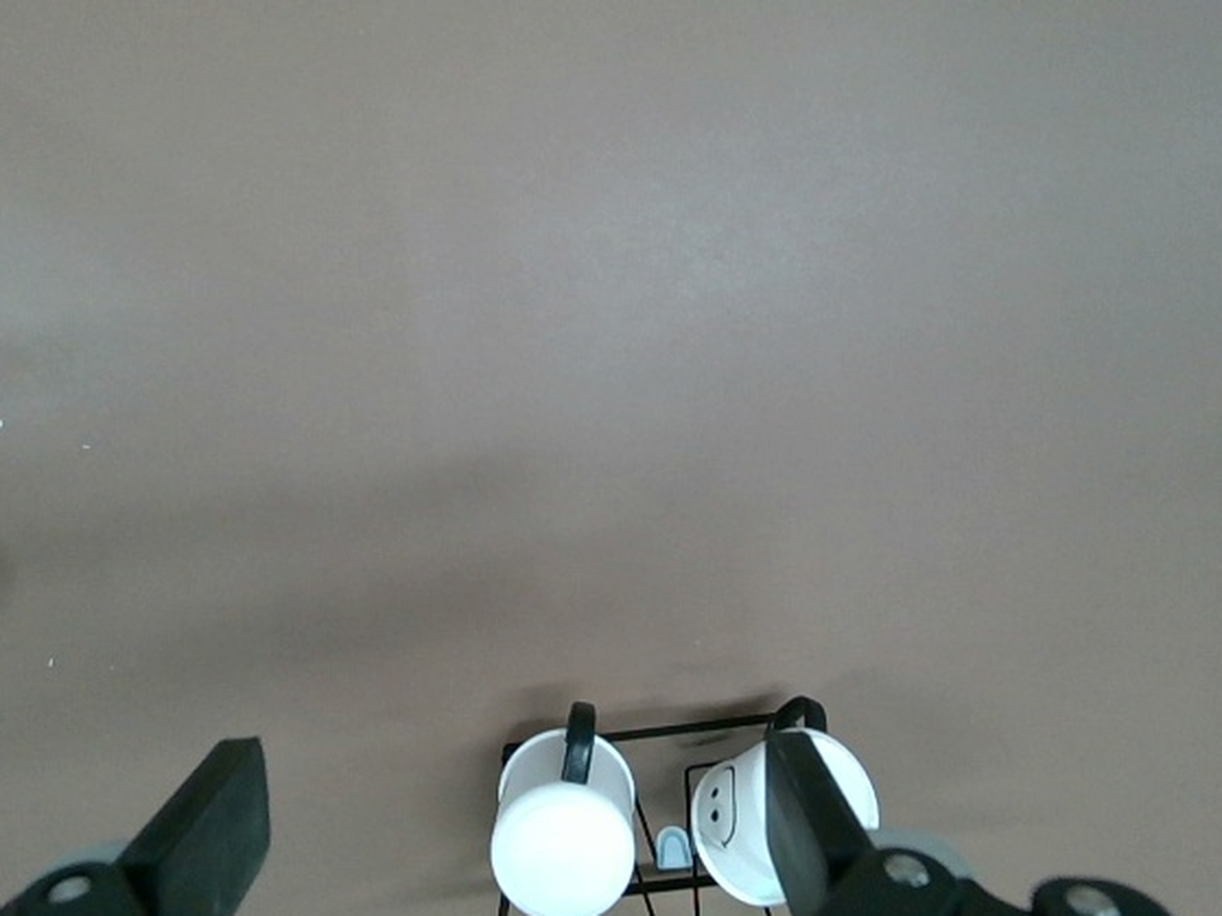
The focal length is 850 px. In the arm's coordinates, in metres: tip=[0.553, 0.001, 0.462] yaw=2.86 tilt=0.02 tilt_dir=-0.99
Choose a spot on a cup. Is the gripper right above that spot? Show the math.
Cup: pixel (560, 840)
Going straight down, the gripper lands at: (564, 459)
Error right in the image ≈ -0.002 m
Error up in the image ≈ -0.211 m
Image right, in the arm's axes = (cos(yaw), sin(yaw)) = (cos(2.86), sin(2.86)) = (-0.961, 0.278)
Image up, in the arm's axes = (-sin(yaw), cos(yaw)) = (-0.278, -0.961)
Move = error right × image right + error up × image up = -0.002 × (-0.961, 0.278) + (-0.211) × (-0.278, -0.961) = (0.061, 0.202) m
Target = tip + move = (0.553, 0.001) + (0.061, 0.202) = (0.614, 0.203) m
Distance to move = √(0.061² + 0.202²) = 0.211 m
Lined up (within 0.02 m)? 0.211 ≥ 0.02, so no
